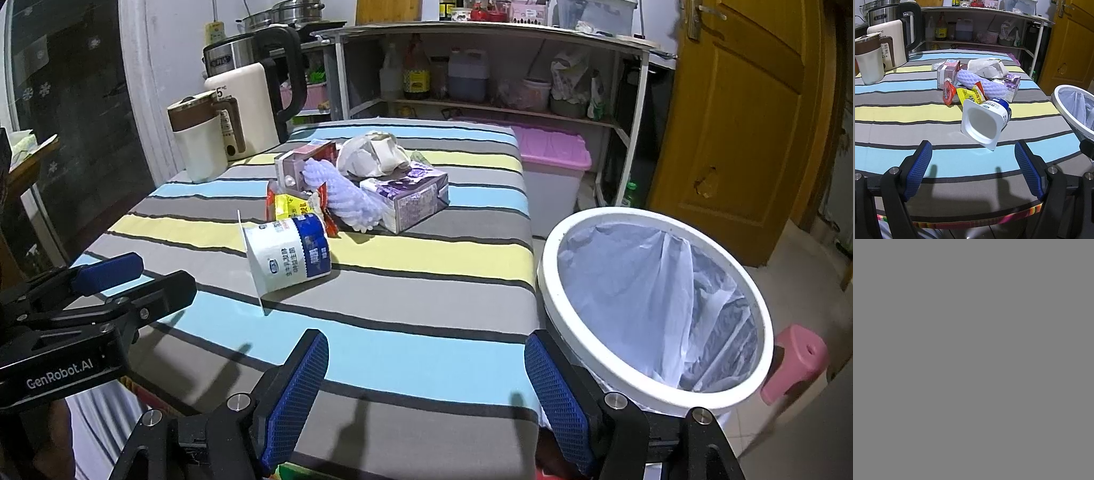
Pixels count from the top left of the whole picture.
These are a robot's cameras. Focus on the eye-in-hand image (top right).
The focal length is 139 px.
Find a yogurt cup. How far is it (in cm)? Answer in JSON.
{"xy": [985, 121], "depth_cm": 18.7}
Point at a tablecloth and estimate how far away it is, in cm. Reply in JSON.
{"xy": [885, 112], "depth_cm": 23.5}
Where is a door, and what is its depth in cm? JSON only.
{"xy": [1080, 21], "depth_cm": 82.5}
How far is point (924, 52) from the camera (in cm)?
50.9
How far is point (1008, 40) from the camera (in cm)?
120.5
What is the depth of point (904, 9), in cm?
33.0
